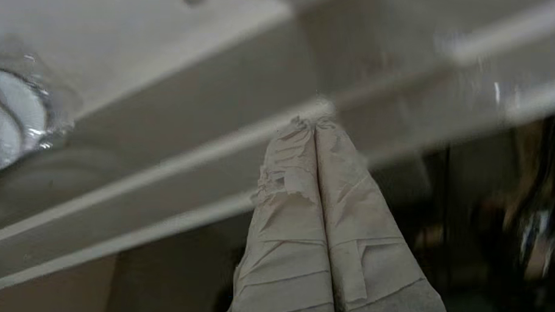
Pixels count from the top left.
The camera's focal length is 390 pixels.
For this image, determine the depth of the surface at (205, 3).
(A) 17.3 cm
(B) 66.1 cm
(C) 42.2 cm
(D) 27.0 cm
C
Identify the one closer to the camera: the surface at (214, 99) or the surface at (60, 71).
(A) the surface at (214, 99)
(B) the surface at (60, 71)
A
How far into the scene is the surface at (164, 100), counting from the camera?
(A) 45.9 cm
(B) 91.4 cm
A
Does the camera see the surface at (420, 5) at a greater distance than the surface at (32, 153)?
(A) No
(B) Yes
A
